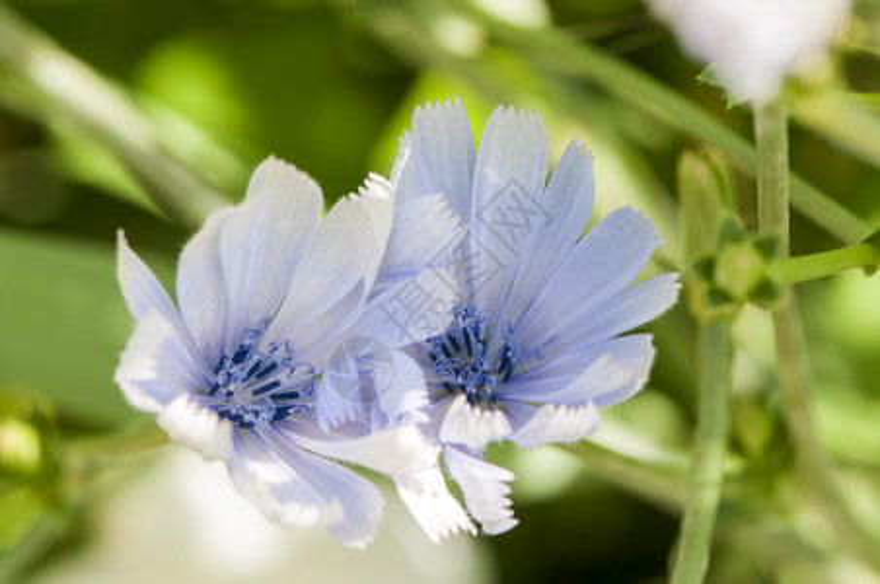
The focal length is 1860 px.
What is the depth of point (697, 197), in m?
0.184
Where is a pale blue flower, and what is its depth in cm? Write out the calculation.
Position in the image: (520, 304)
Opposite edges: (505, 530), (528, 113)
Apparent size = √((528 − 505)² + (530 − 113)²) = 418 px
Real size ≈ 3.7 cm
Distance from the camera = focal length × real size ÷ apparent size = 1860 × 3.7 ÷ 418 = 16.5 cm
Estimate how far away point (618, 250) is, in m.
0.161
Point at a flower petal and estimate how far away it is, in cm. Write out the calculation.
Position in the image: (505, 201)
Opposite edges: (487, 320), (520, 111)
Apparent size = √((520 − 487)² + (320 − 111)²) = 212 px
Real size ≈ 1.9 cm
Distance from the camera = focal length × real size ÷ apparent size = 1860 × 1.9 ÷ 212 = 16.7 cm
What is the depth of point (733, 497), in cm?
20.3
